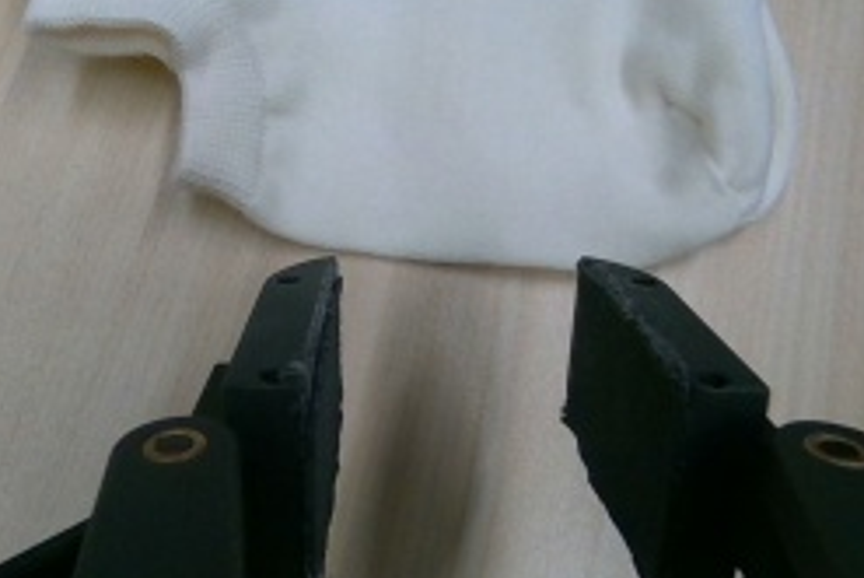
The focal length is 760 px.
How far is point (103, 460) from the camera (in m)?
0.128
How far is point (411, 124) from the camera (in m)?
0.148
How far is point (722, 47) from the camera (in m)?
0.157
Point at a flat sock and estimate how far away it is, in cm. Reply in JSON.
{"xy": [473, 75], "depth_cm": 15.2}
